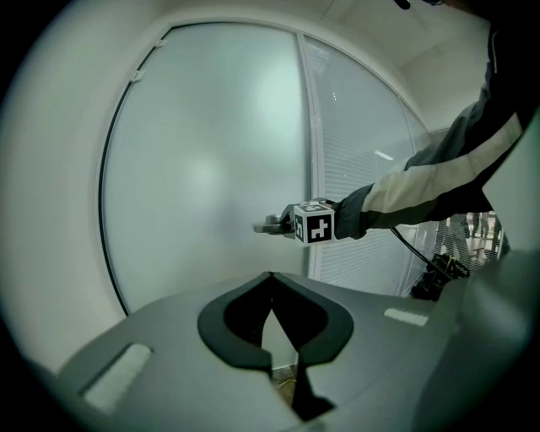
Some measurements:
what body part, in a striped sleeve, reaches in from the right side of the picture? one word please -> arm
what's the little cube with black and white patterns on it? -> it's a marker cube, the kind used for visual tracking.
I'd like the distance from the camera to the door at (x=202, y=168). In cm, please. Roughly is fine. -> 36 centimeters
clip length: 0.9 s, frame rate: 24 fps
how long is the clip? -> 0.9 seconds
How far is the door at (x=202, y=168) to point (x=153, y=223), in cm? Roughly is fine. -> 24 centimeters
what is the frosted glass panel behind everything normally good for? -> giving privacy while letting light in
